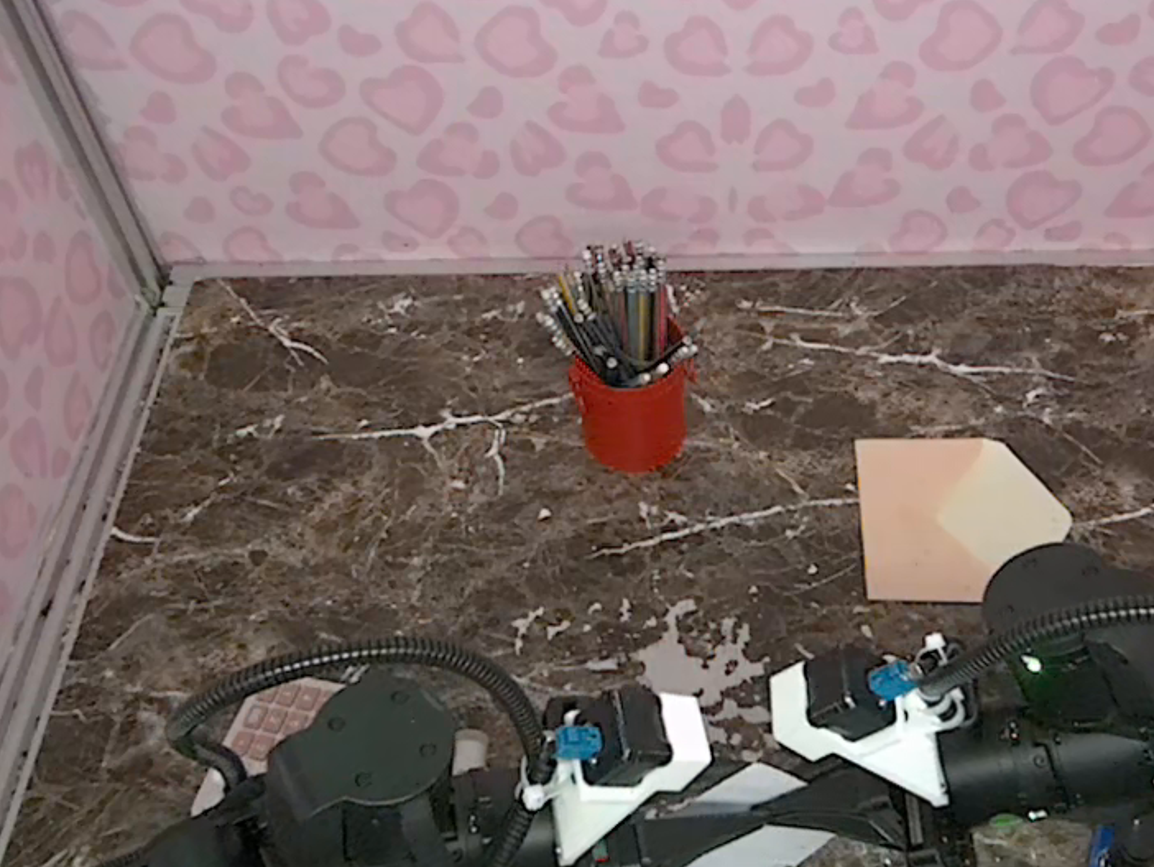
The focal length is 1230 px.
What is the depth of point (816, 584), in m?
1.00
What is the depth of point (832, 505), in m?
1.05
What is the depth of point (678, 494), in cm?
106.3
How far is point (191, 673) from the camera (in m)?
0.95
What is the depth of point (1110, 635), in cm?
47.9
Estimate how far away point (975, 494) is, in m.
1.06
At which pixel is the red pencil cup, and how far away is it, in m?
(625, 440), 1.086 m
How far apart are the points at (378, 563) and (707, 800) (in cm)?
48.7
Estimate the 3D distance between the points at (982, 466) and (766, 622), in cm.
24.8
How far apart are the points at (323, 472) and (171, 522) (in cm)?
13.1
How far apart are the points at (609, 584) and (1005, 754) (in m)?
0.49
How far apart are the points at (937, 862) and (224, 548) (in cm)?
70.0
